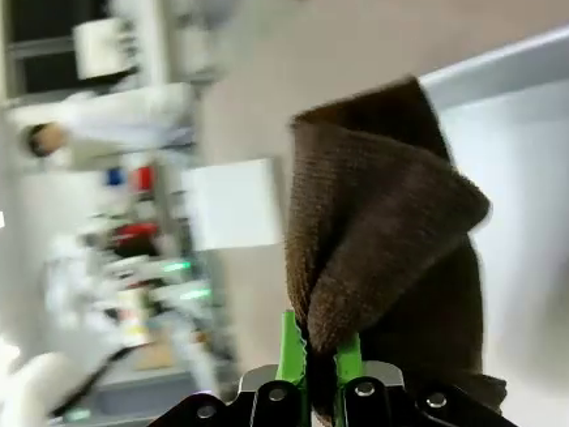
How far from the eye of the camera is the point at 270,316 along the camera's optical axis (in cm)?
70.0

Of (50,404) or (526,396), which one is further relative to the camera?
(50,404)

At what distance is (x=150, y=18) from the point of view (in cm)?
169.3

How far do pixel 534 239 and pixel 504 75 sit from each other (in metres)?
0.079

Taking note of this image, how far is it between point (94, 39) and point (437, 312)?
493.4 centimetres

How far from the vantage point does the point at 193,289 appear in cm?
227.9

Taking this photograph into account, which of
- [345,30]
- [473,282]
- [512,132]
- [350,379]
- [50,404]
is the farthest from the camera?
[50,404]

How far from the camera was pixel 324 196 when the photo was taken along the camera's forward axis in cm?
12.3

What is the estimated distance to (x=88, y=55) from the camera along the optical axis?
14.148 feet

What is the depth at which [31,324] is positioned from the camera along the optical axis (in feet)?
15.478

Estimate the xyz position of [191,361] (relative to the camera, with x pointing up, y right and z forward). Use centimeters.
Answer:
(-88.3, -54.0, 271.2)

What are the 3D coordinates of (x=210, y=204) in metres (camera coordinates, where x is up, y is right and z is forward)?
(0.011, -0.091, 0.584)

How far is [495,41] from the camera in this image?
0.211 meters

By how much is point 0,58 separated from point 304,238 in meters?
5.370

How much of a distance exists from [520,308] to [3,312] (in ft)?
15.369

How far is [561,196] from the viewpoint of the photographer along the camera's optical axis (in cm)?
19.2

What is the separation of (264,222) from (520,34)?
0.400 metres

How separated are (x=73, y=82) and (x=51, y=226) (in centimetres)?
158.9

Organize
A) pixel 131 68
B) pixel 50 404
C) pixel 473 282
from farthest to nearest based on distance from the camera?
pixel 131 68, pixel 50 404, pixel 473 282

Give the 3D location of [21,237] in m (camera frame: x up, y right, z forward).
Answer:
(-0.273, -2.849, 4.644)

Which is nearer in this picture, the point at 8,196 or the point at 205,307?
the point at 205,307

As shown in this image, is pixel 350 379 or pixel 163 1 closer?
pixel 350 379

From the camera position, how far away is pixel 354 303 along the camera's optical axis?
0.393 feet
